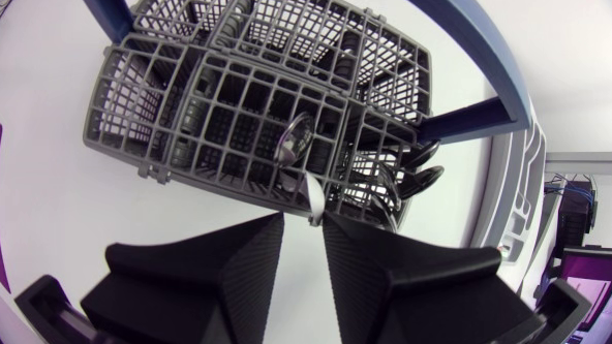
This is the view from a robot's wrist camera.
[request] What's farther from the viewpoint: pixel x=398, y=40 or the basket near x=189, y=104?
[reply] pixel x=398, y=40
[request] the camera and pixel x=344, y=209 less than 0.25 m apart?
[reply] yes
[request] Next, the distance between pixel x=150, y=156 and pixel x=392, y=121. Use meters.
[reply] approx. 0.148 m
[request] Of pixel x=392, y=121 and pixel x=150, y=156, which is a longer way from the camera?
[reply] pixel x=392, y=121
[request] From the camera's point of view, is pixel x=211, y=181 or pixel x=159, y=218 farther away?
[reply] pixel x=159, y=218
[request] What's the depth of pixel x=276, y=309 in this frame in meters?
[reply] approx. 0.251 m
